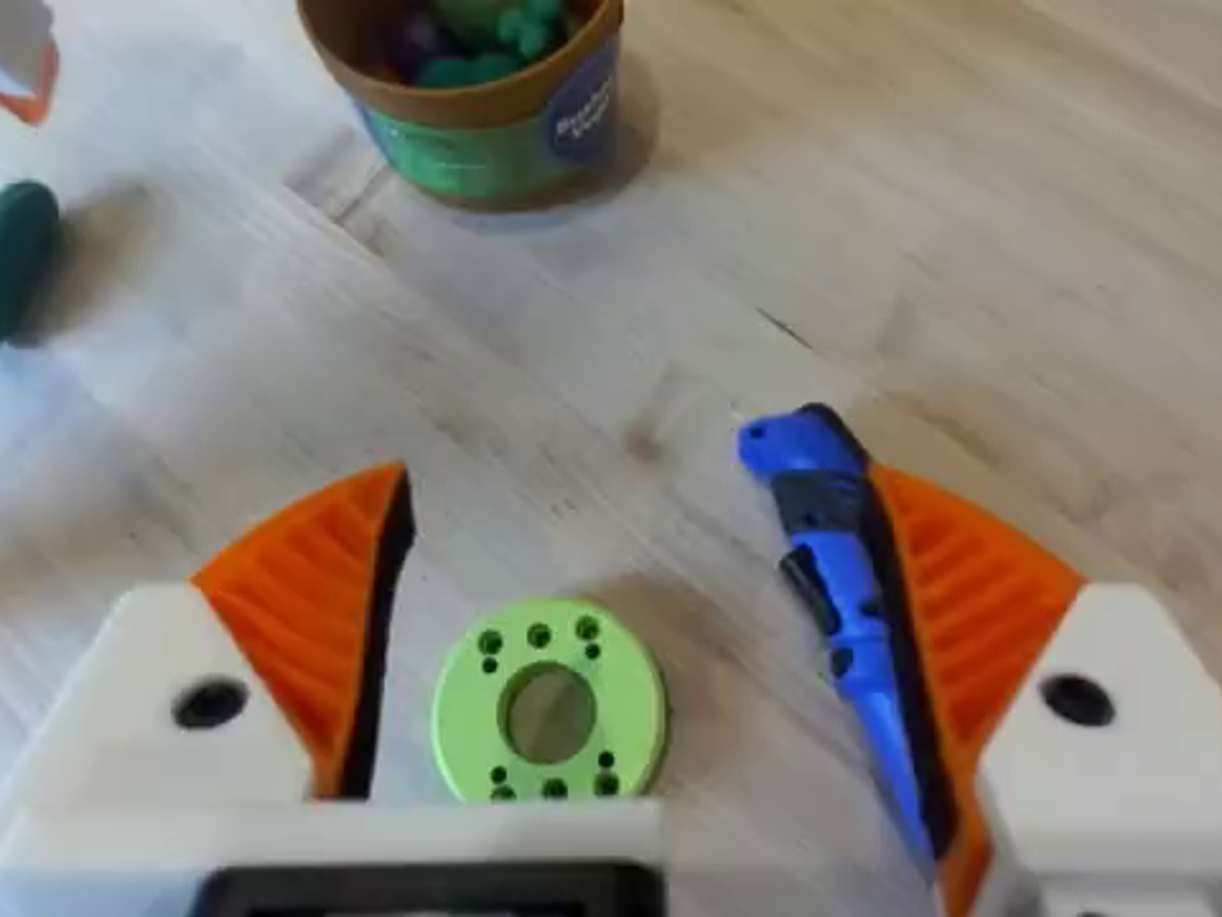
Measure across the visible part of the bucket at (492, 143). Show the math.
True span ~ 11.5 cm
Opposite edges: (357, 104), (614, 104)
Apparent span = 614 - 357 = 257 px
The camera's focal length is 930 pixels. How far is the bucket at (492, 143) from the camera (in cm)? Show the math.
Distance = focal length * true span / apparent span = 930 * 11.5 / 257 = 41.6 cm
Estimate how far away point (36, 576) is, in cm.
41.0
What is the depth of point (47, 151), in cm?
49.7
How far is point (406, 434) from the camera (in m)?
0.42
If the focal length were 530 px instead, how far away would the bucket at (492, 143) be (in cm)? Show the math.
Distance = focal length * true span / apparent span = 530 * 11.5 / 257 = 23.7 cm
